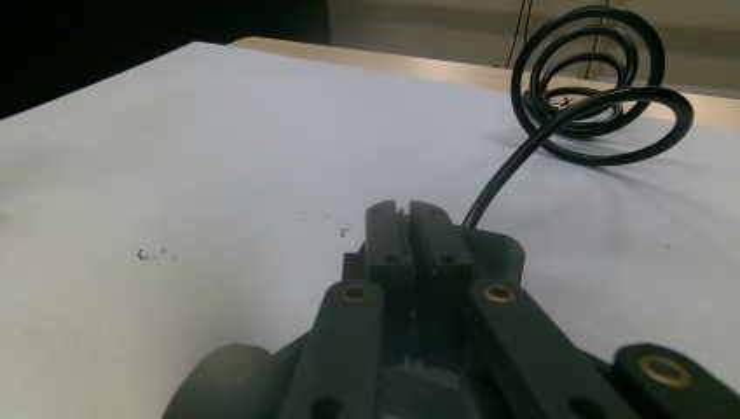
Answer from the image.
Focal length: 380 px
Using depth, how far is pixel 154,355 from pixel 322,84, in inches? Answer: My estimate is 12.0 in.
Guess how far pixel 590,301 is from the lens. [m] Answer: 0.184 m.
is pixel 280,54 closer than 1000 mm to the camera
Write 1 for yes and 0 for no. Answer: 1
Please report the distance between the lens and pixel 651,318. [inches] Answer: Its depth is about 6.8 in.
